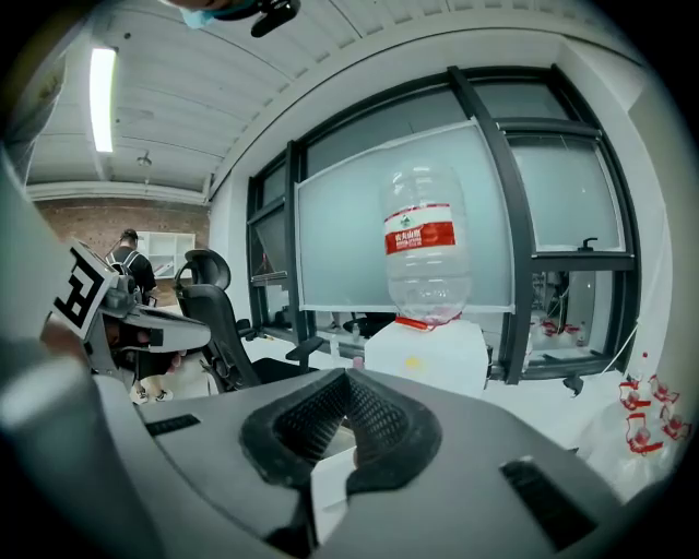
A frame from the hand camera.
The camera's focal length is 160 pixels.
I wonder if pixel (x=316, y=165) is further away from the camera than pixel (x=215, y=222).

Nope

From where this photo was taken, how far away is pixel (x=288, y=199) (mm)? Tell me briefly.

Maybe 1396 mm.

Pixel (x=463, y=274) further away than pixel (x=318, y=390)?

Yep

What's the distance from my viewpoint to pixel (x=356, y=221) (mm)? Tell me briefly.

It's 1141 mm away.

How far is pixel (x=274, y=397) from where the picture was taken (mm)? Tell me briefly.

66 mm from the camera.

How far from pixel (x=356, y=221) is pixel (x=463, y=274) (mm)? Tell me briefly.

Best guess: 944 mm.

